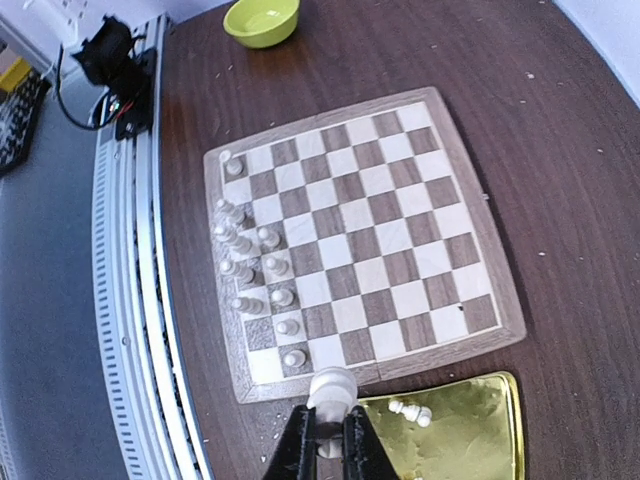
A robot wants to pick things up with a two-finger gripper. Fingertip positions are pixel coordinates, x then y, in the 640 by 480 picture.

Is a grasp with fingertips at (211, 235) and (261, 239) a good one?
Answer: Yes

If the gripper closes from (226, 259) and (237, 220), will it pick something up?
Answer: Yes

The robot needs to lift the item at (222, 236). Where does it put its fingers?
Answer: [[225, 256], [245, 223]]

